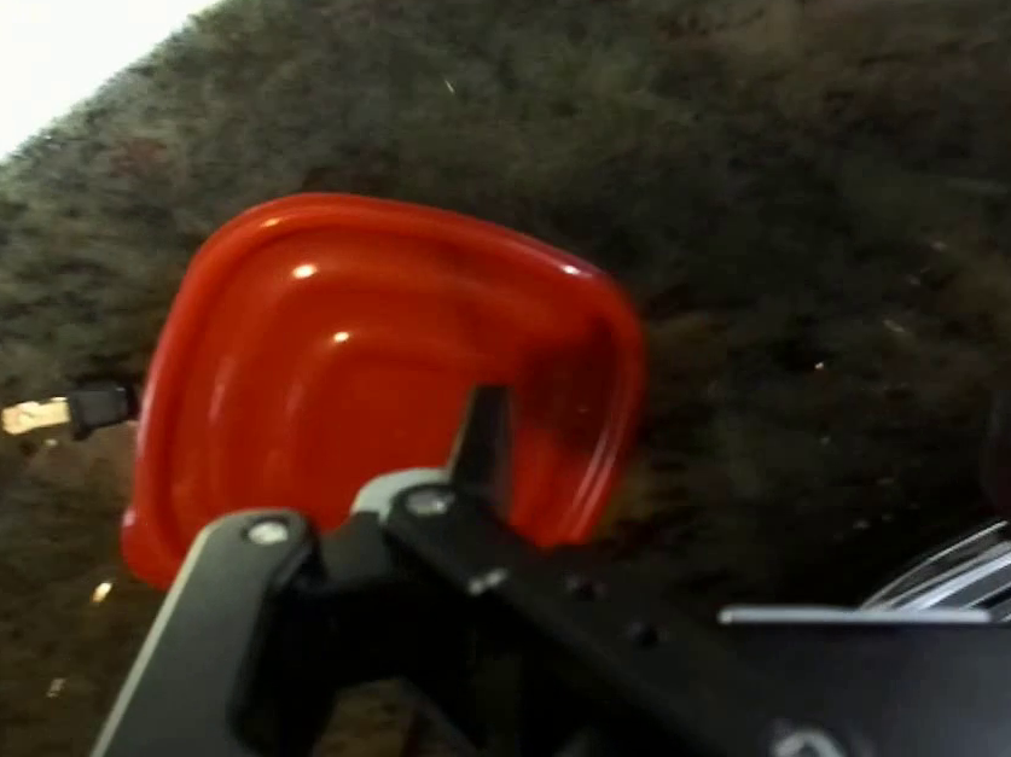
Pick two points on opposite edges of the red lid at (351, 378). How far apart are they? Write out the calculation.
Real size ≈ 18.1 cm
Endpoints: (70, 408), (645, 347)
Apparent size = √((645 − 70)² + (408 − 347)²) = 578 px
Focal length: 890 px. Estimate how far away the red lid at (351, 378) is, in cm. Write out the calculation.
Depth = focal length × real size / apparent size = 890 × 18.1 / 578 = 27.9 cm
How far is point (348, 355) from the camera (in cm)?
28.4
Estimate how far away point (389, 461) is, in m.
0.302
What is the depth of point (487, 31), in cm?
26.1
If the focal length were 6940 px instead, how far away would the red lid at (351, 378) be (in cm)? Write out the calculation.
Depth = focal length × real size / apparent size = 6940 × 18.1 / 578 = 217.3 cm
